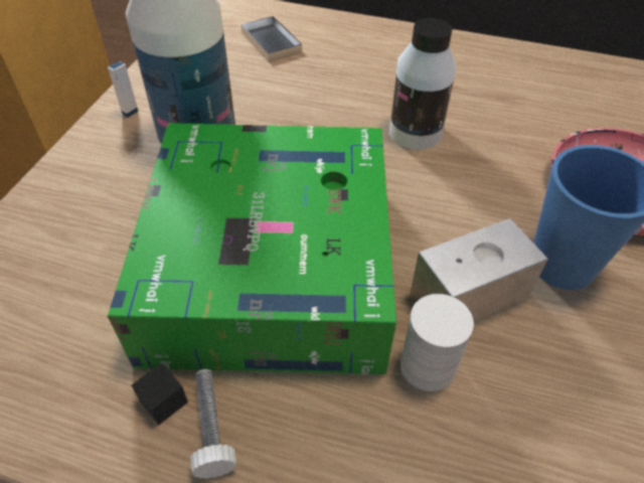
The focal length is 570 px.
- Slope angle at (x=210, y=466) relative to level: 89 deg
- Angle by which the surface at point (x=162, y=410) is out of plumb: 0 deg
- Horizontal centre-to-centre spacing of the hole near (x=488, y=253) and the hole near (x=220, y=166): 18.9cm
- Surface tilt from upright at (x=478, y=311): 0 deg
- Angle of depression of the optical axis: 49 deg
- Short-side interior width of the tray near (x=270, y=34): 3.6cm
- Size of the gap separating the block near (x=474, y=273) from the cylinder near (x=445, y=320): 0.5cm
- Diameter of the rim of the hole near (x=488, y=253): 2.0cm
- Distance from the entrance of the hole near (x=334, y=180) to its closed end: 1.0cm
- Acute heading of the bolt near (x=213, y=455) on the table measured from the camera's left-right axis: 77 deg
